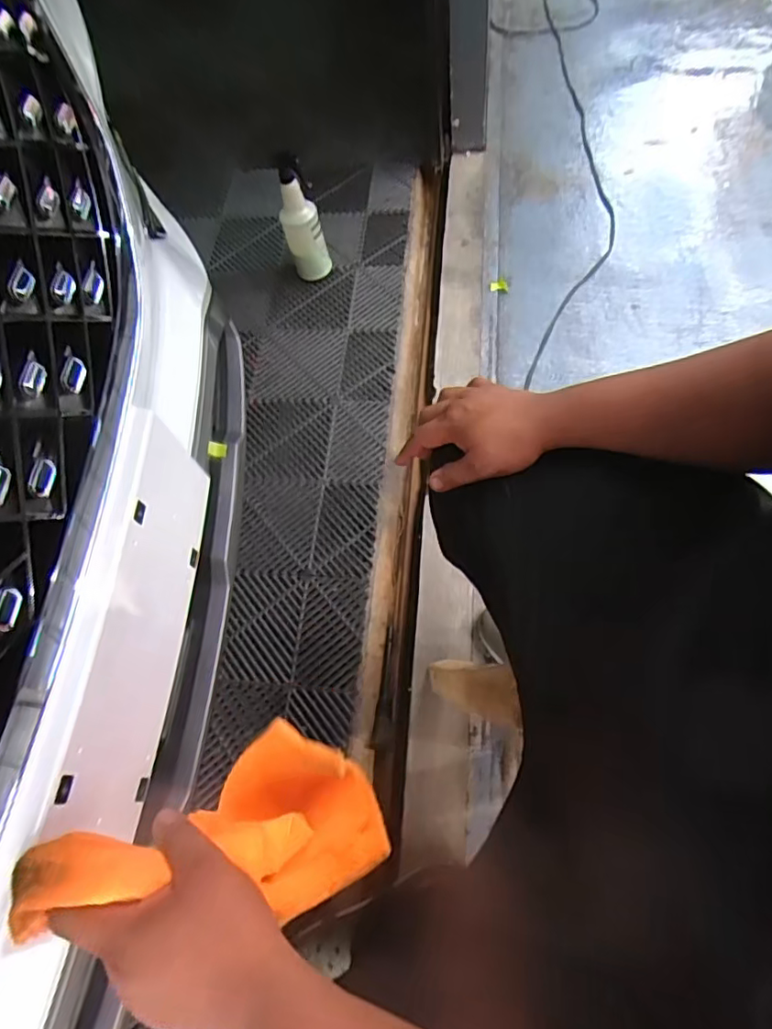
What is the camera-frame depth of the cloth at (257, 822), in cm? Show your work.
Opposite edges: (14, 943), (359, 766)
True size across the line of sight ≈ 30.0 cm
Size in pixels = √((359 - 14)² + (943 - 766)²) = 388 px
Focal length ≈ 580 px
Depth = focal length · true size / size in pixels = 580 · 30.0 / 388 = 44.8 cm
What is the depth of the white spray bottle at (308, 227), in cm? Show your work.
Opposite edges: (284, 158), (318, 282)
True size across the line of sight ≈ 28.5 cm
Size in pixels = √((318 - 284)² + (282 - 158)²) = 129 px
Depth = focal length · true size / size in pixels = 580 · 28.5 / 129 = 128.1 cm
